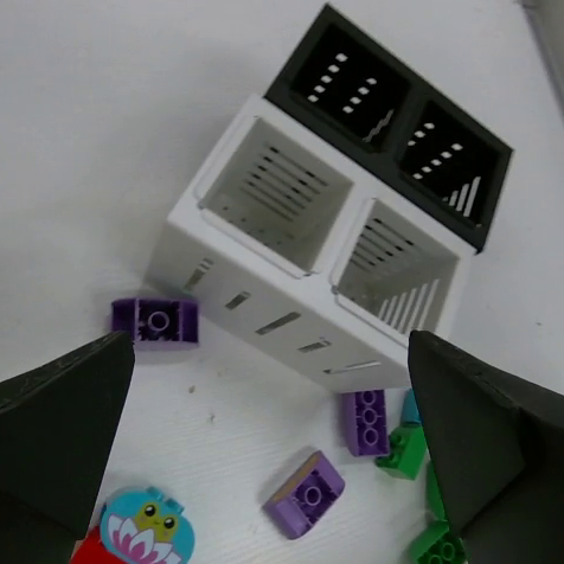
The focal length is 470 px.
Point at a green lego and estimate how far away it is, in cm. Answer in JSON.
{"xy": [404, 461], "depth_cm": 37.4}
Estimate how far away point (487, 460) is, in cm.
9.3
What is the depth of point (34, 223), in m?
0.344
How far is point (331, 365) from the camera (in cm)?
33.9
